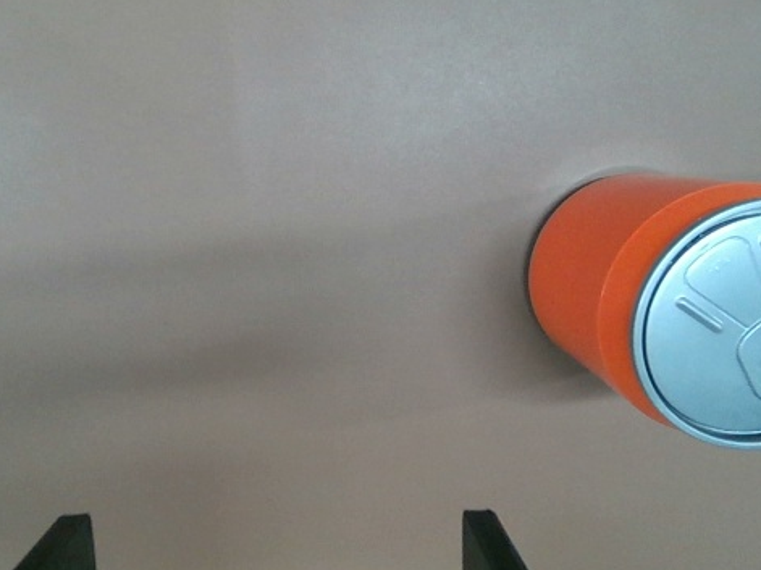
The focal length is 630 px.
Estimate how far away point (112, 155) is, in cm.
58.4
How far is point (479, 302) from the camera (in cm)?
60.2
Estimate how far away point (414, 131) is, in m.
0.569
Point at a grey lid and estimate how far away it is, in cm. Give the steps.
Position in the image: (734, 310)
Endpoints: (733, 207), (733, 444)
Size in the image = 444 - 207 = 237 px
Real size ≈ 15.9 cm
Distance from the camera = focal length · real size / size in the image = 630 · 15.9 / 237 = 42.3 cm
